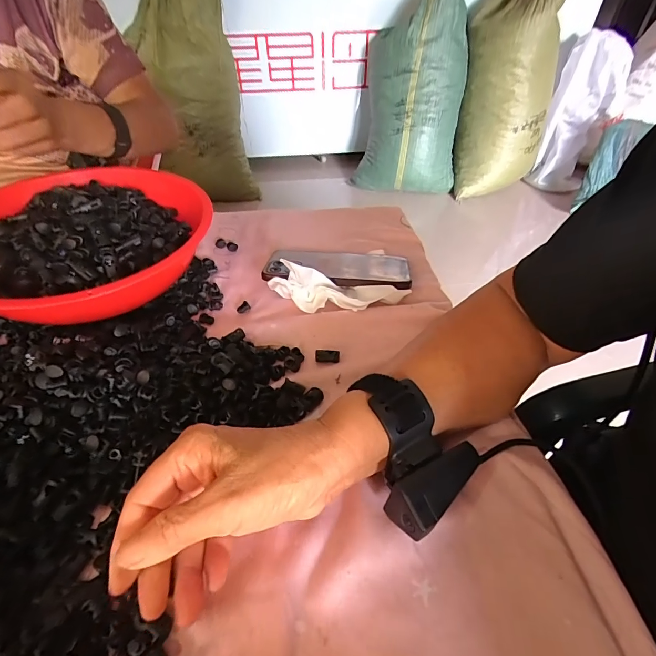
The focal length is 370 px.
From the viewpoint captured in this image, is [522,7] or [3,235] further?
[522,7]

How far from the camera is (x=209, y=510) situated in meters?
0.18

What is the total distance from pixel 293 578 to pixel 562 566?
6.62 inches

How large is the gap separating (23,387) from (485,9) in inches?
75.26

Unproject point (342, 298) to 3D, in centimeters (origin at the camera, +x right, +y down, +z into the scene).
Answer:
(1.5, -2.9, 37.5)

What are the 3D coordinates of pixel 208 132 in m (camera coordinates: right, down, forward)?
(-0.433, -0.711, 1.360)

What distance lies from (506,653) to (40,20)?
2.763ft

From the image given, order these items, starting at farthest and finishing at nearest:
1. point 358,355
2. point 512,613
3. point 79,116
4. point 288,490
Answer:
point 79,116, point 358,355, point 512,613, point 288,490

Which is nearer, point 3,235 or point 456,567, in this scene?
point 456,567

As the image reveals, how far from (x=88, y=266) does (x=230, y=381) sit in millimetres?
167

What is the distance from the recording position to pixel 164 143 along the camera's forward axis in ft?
2.19

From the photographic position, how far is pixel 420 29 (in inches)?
53.26

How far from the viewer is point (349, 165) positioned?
1.84 meters

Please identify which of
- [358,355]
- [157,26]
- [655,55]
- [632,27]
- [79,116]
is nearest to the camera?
[358,355]

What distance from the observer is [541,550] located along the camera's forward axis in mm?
240

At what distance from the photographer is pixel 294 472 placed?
200 millimetres

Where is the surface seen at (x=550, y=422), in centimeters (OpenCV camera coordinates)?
(20.1, 8.6, 33.7)

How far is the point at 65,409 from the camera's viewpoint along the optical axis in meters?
0.27

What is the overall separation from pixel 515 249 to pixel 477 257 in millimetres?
178

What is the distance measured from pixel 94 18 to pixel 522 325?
0.72m

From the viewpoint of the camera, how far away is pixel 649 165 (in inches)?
9.23

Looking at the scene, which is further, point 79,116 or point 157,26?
point 157,26

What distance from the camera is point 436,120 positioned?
4.813 ft
